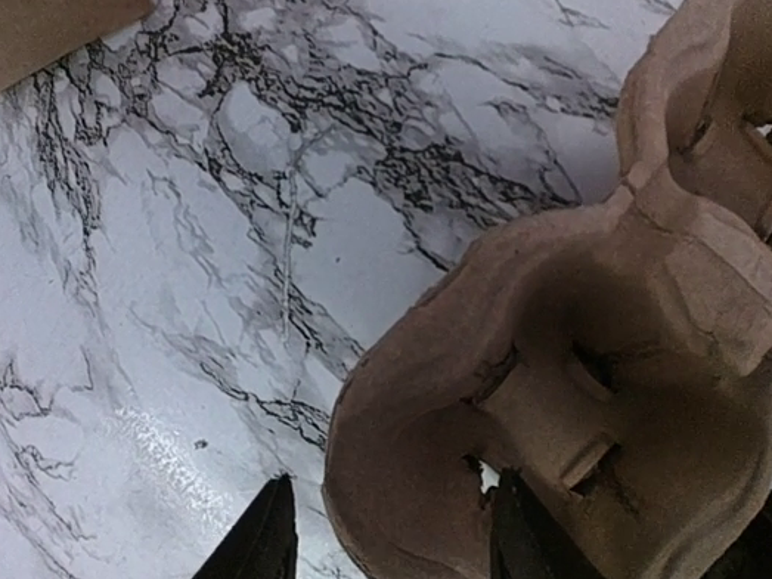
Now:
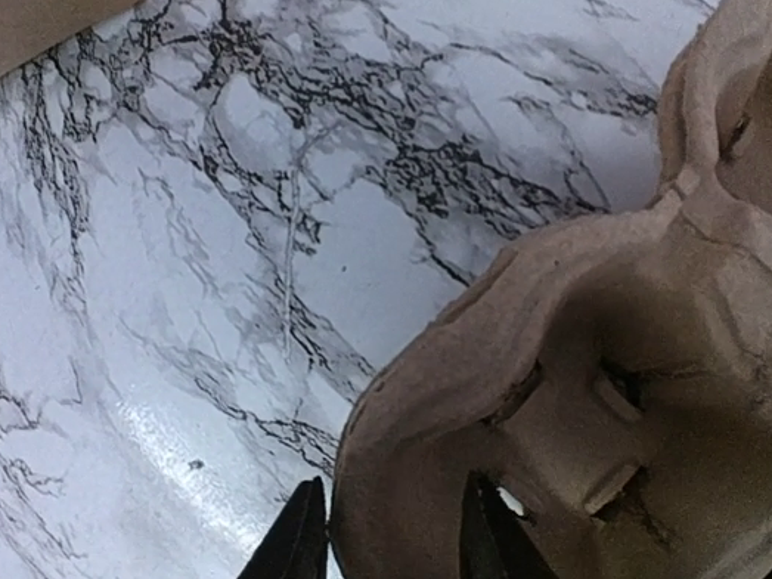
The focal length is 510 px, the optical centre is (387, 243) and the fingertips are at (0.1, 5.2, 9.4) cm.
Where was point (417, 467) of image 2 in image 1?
[402, 440]
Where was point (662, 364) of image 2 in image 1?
[625, 345]
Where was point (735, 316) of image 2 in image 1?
[686, 297]
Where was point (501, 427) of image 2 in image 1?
[481, 406]
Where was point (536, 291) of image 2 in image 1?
[499, 277]
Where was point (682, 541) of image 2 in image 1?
[652, 510]
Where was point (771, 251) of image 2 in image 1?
[718, 238]
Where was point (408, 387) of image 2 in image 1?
[388, 362]
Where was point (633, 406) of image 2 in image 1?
[605, 387]
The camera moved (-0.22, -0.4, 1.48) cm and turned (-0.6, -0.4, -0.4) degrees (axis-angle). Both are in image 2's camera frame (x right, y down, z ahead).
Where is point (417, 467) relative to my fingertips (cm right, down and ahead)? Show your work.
In image 1: (402, 440)
Lens distortion: too large to triangulate
Estimated depth ≈ 10.6 cm
Right of the camera ≈ 0.7 cm
Down from the camera ≈ 5.0 cm
From the fingertips = (right, down, depth) - fingertips = (0.7, 5.0, 10.6) - (0.1, 5.2, 9.4) = (0.6, -0.2, 1.2) cm
If I closed now, would that point be between the fingertips? maybe
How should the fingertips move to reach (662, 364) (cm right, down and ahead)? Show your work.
In image 1: (625, 345)
Lens distortion: too large to triangulate
Estimated depth ≈ 11.1 cm
Right of the camera ≈ 6.8 cm
Down from the camera ≈ 3.0 cm
From the fingertips = (right, down, depth) - fingertips = (6.8, 3.0, 11.1) - (0.1, 5.2, 9.4) = (6.7, -2.2, 1.7) cm
If I closed now, would that point be between the fingertips? no
